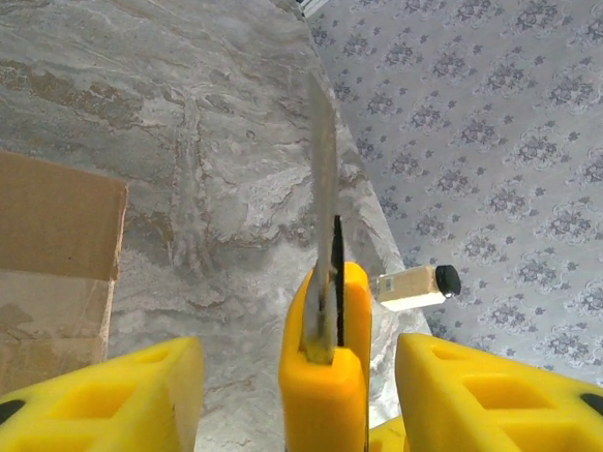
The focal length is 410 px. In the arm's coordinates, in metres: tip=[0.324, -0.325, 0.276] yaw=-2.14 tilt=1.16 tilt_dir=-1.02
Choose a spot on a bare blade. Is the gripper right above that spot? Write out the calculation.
Bare blade: pixel (320, 314)
Going straight down, the gripper lands at: (7, 404)
Gap right in the picture ≈ -0.023 m (measured parallel to the ground, though from here the point appears right of the landing spot)
Gap up in the picture ≈ 0.001 m
Picture right, in the arm's axes = (cos(yaw), sin(yaw)) = (cos(-2.14), sin(-2.14)) = (-0.539, -0.842)
Picture up, in the arm's axes = (-sin(yaw), cos(yaw)) = (0.842, -0.539)
Move = gap right × picture right + gap up × picture up = -0.023 × (-0.539, -0.842) + 0.001 × (0.842, -0.539) = (0.013, 0.019) m
Goal = tip + move = (0.324, -0.325) + (0.013, 0.019) = (0.337, -0.306) m
Distance to move = √(0.013² + 0.019²) = 0.023 m
Lined up (within 0.02 m)? 0.023 ≥ 0.02, so no
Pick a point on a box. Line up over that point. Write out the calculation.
Box: pixel (39, 224)
Going straight down, the gripper lands at: (7, 404)
Gap right in the picture ≈ -0.044 m (measured parallel to the ground, though from here the point appears right of the landing spot)
Gap up in the picture ≈ 0.049 m
Picture right, in the arm's axes = (cos(yaw), sin(yaw)) = (cos(-2.14), sin(-2.14)) = (-0.539, -0.842)
Picture up, in the arm's axes = (-sin(yaw), cos(yaw)) = (0.842, -0.539)
Move = gap right × picture right + gap up × picture up = -0.044 × (-0.539, -0.842) + 0.049 × (0.842, -0.539) = (0.065, 0.011) m
Goal = tip + move = (0.324, -0.325) + (0.065, 0.011) = (0.389, -0.314) m
Distance to move = √(0.065² + 0.011²) = 0.066 m
Lined up to begin with (within 0.02 m)? 0.066 ≥ 0.02, so no
